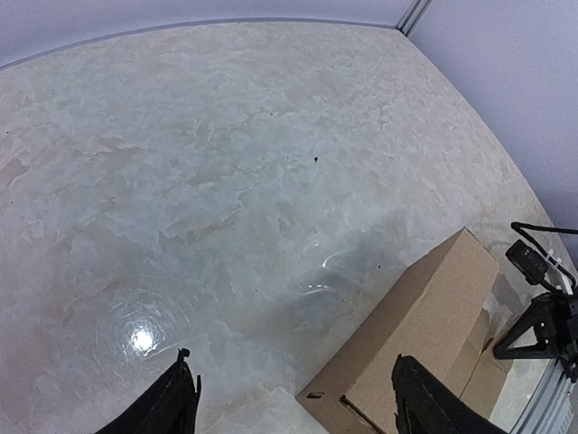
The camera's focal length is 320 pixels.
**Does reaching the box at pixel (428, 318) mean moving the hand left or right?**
right

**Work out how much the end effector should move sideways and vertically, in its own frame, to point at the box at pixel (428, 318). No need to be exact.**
right 9 centimeters / down 6 centimeters

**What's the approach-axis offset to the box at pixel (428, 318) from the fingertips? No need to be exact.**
8 centimeters

